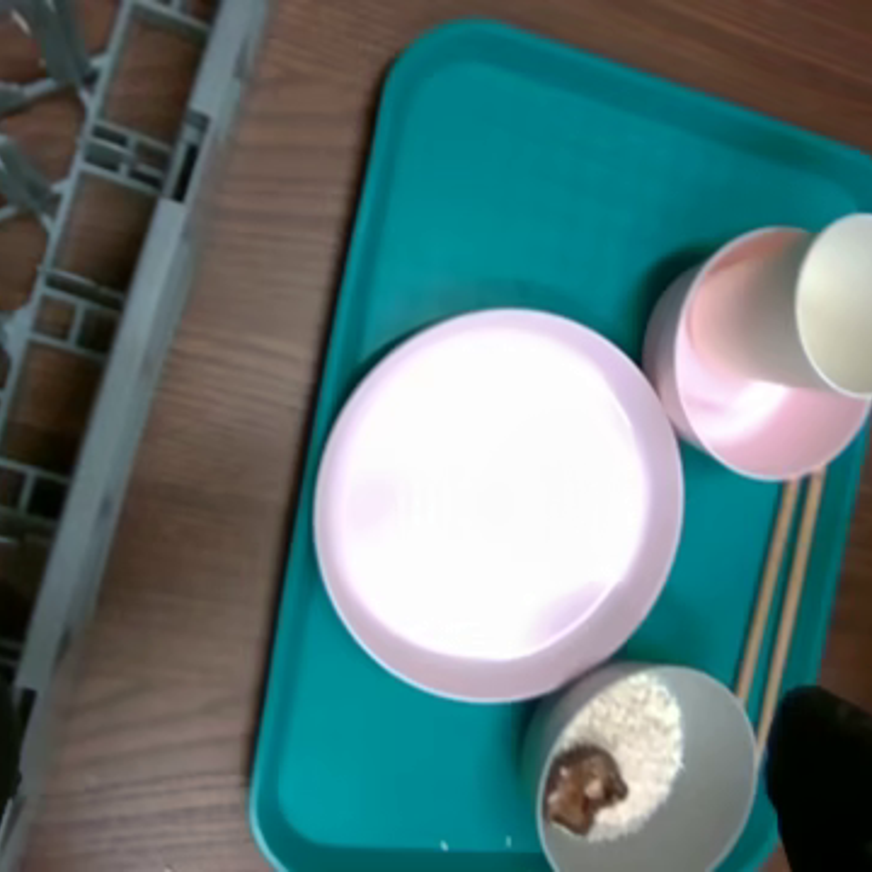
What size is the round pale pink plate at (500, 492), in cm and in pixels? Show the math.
Actual size ≈ 18.6 cm
Edges: (497, 311), (497, 701)
Size in pixels = 701 - 311 = 390 px
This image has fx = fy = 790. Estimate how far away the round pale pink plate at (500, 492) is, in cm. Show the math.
Distance = focal length * actual size / size in pixels = 790 * 18.6 / 390 = 37.7 cm
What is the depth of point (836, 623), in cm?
45.9
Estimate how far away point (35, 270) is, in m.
0.319
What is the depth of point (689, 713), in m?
0.405
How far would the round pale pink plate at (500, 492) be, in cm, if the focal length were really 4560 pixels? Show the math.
Distance = focal length * actual size / size in pixels = 4560 * 18.6 / 390 = 217.5 cm
